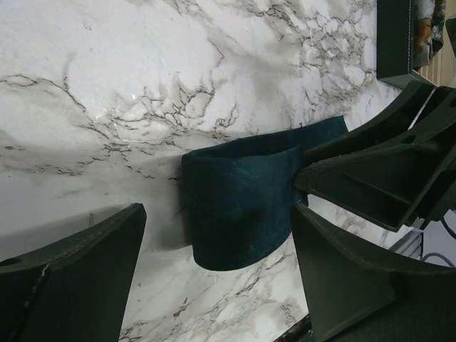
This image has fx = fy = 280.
<question>Which way should I jog the tool to line it up with the fabric at (241, 196), left or right?</question>
<answer>right</answer>
